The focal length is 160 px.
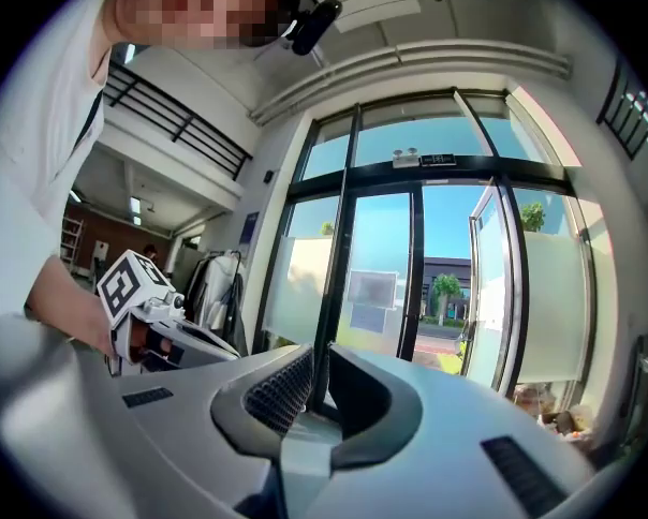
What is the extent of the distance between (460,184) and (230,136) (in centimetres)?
359.3

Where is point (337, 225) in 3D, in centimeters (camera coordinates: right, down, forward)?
(14.3, -36.0, 170.6)

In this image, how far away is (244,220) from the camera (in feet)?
7.331

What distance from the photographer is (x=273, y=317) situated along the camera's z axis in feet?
6.172

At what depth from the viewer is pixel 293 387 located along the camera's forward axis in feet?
0.294

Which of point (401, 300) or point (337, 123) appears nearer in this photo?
point (401, 300)

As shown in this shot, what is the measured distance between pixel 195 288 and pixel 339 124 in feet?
10.646

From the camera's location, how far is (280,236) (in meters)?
2.111

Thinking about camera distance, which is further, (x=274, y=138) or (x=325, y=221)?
(x=274, y=138)

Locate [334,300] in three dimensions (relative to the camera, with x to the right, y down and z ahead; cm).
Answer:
(10.0, 40.4, 155.1)

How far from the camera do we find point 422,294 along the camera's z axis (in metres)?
1.289

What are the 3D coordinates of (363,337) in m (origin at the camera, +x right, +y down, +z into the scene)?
(0.350, 0.689, 1.335)

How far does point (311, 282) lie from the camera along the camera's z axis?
1.752 meters

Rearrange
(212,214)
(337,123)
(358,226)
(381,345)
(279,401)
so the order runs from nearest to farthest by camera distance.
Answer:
1. (279,401)
2. (381,345)
3. (358,226)
4. (337,123)
5. (212,214)

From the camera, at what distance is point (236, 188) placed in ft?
8.262

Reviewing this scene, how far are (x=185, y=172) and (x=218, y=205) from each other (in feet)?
2.516

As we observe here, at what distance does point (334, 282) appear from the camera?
1589 millimetres

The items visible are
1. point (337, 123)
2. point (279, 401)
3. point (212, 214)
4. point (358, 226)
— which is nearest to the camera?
point (279, 401)

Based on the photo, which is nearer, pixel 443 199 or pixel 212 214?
pixel 443 199

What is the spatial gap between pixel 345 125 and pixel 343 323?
114.32 inches

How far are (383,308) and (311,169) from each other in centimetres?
214.2

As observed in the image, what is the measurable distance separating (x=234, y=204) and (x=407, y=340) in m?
3.127

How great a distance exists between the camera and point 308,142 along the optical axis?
2.389 meters
